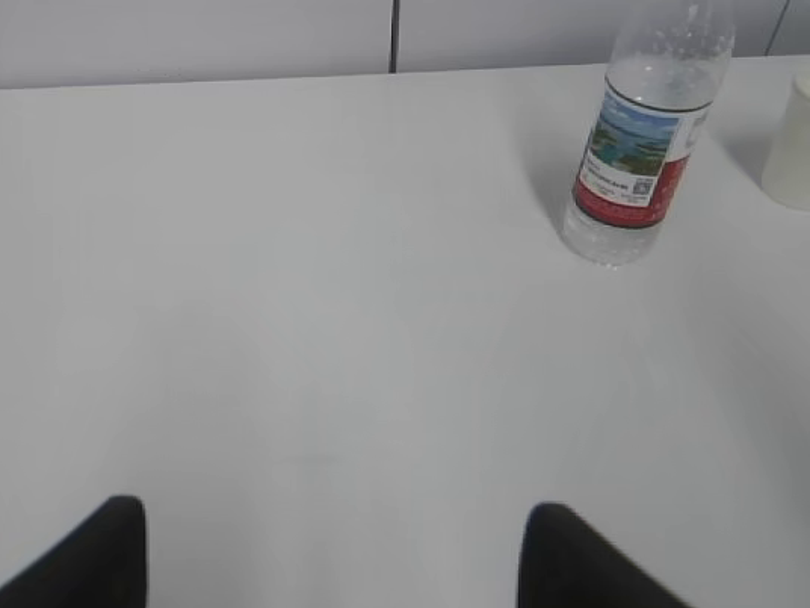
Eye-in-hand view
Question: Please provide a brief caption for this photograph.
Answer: Plastic bottle on a white tabletop

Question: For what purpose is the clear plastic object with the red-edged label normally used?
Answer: Holding drinking water

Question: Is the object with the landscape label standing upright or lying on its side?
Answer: It is standing upright.

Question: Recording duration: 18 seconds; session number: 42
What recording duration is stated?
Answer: 18 seconds

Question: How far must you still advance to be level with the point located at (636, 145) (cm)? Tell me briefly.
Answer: Looks like 35 centimetres.

